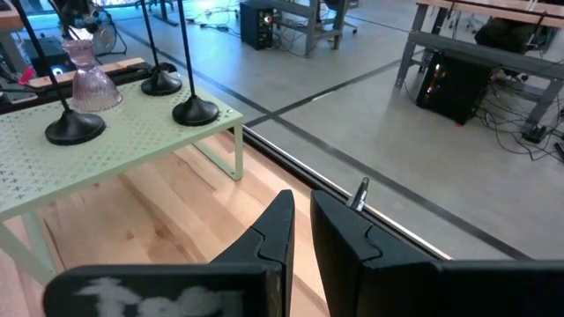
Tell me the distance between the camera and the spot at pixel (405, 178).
183 cm

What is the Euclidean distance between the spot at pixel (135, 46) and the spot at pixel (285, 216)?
414 cm

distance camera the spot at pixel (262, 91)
268 cm

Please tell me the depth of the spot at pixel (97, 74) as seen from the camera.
42 cm

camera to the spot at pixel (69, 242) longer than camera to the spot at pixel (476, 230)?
no

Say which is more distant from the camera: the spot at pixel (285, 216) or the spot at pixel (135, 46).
the spot at pixel (135, 46)

